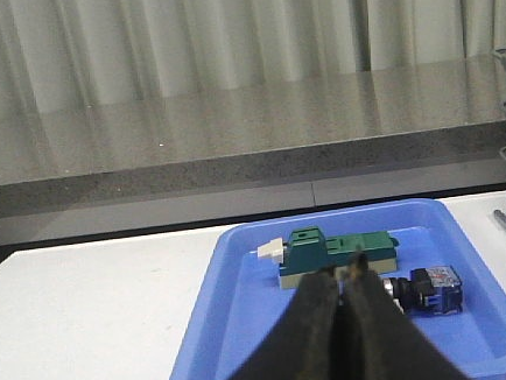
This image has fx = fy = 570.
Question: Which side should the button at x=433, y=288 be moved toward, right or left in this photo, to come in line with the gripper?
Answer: left

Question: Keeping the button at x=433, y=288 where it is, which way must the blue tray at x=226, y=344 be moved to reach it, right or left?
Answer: right

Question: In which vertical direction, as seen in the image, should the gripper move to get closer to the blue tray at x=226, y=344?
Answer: down

